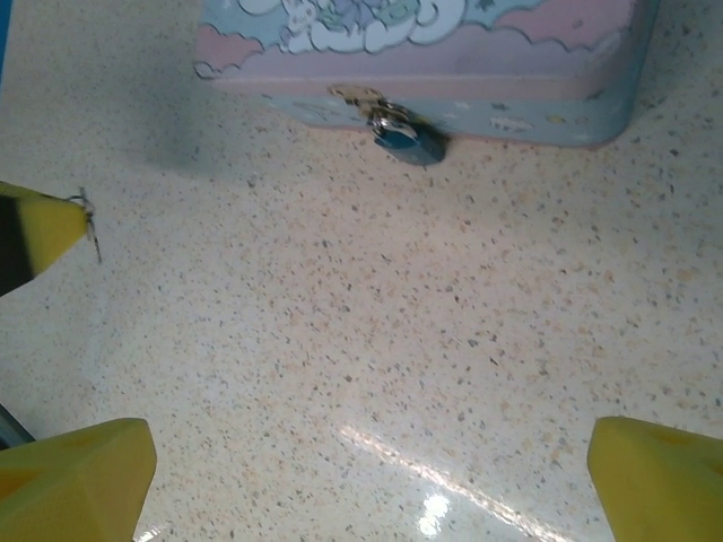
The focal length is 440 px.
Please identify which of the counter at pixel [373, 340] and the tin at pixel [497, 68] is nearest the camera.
the tin

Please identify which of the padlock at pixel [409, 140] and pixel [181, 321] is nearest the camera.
the padlock at pixel [409, 140]

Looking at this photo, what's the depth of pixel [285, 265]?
around 26.1 centimetres

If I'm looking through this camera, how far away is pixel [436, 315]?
around 20.9 centimetres

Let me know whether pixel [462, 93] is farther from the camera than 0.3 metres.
nope

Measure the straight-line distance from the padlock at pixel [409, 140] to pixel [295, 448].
around 17.7 centimetres

